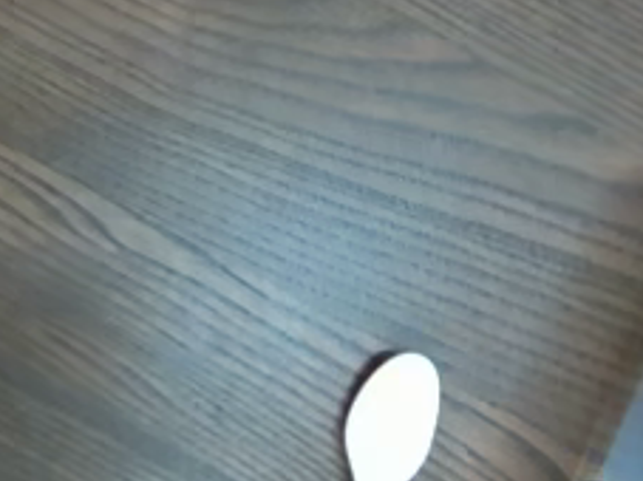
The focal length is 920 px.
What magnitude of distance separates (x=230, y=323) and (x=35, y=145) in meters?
0.102

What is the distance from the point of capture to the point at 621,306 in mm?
402

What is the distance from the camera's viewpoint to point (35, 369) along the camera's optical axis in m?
0.338

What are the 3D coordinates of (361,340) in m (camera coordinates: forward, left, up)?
(0.372, -0.013, -0.039)

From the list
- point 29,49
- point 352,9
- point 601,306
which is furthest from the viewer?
point 601,306

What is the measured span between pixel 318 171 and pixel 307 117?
22 millimetres

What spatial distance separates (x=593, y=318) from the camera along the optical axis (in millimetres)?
398

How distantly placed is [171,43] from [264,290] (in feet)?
0.337

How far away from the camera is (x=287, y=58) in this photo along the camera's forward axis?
367 millimetres

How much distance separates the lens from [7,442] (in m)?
0.335

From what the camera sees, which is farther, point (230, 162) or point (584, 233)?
point (584, 233)

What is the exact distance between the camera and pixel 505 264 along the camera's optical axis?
15.31 inches

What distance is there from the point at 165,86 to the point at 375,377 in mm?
137

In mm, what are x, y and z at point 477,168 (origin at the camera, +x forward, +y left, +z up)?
(387, -59, 29)

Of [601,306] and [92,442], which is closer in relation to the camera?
[92,442]

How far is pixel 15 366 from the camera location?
336mm

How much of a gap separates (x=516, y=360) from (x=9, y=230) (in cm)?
20.4

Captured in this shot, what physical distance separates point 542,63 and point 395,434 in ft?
0.523

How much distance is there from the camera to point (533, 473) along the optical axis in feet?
1.279

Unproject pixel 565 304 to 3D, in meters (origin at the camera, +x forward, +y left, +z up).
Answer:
(0.395, -0.092, -0.024)

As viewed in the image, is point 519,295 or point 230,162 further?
point 519,295

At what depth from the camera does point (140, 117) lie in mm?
351

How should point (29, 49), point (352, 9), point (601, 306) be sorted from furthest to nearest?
point (601, 306)
point (352, 9)
point (29, 49)
